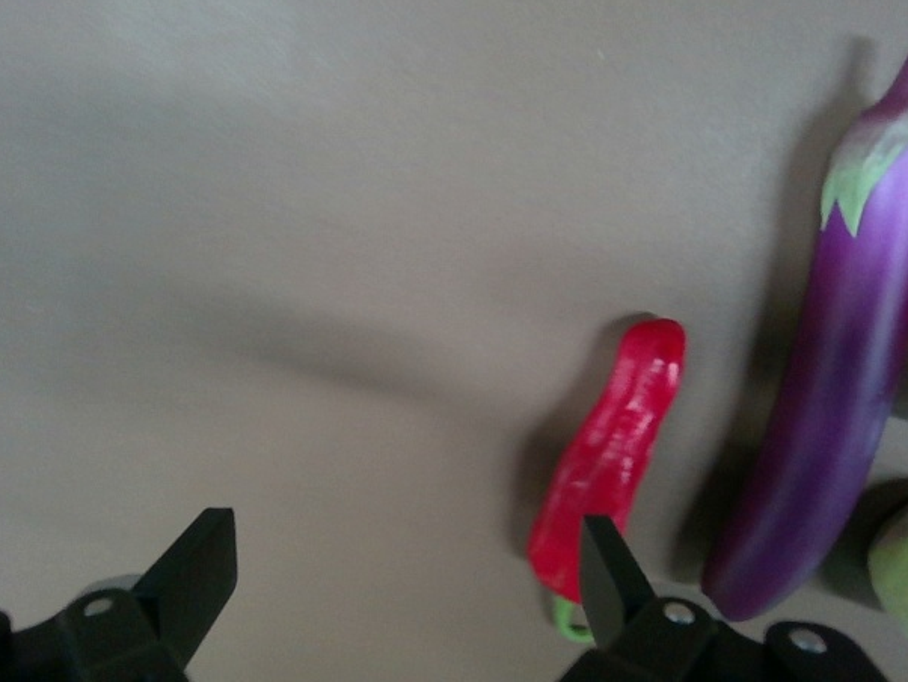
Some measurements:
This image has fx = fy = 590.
> Report the distance the long purple eggplant located at (834, 402) lies ahead of the fingertips along the gripper's heading.
a) 162 millimeters
b) 105 millimeters
c) 68 millimeters
c) 68 millimeters
> Find the left/right offset of the long purple eggplant located at (834, 402) relative to the tips of the gripper.
a) 164 millimeters to the left
b) 164 millimeters to the right
b) 164 millimeters to the right
> Relative to the claw's center line in the wrist camera, how far up or down is the long purple eggplant located at (834, 402)?
a) 26 millimeters up
b) 26 millimeters down
a) 26 millimeters up
